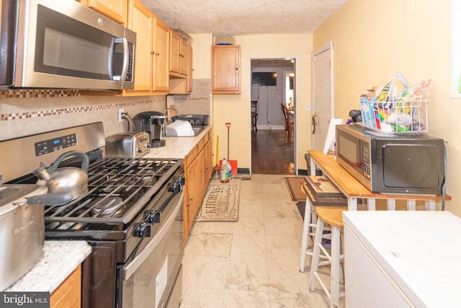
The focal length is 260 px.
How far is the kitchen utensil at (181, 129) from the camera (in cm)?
305.5
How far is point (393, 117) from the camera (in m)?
1.416
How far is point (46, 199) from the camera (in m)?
0.642
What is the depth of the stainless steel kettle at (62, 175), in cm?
106.9
